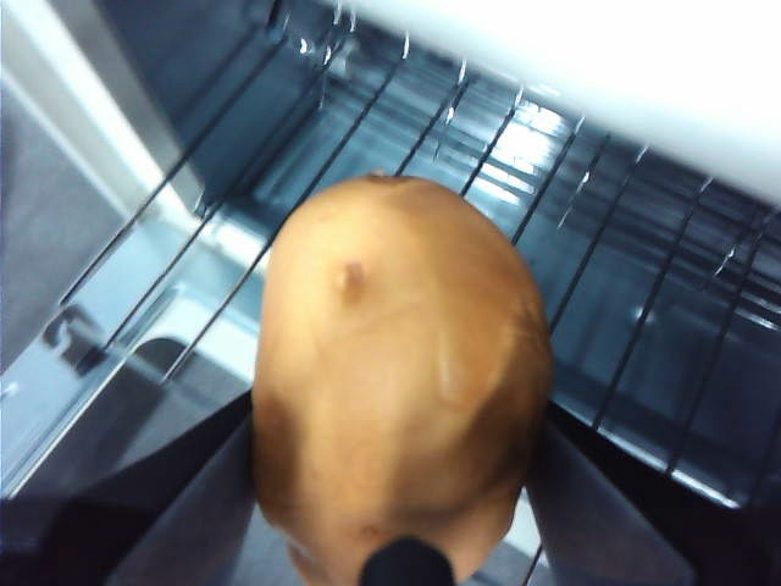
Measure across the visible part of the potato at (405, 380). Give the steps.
True size ≈ 5.4 cm
Opposite edges: (254, 380), (549, 380)
Size in the image = 549 - 254 = 295 px
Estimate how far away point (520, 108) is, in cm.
27.2
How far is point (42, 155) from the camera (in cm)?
28.7
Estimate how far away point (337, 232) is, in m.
0.09
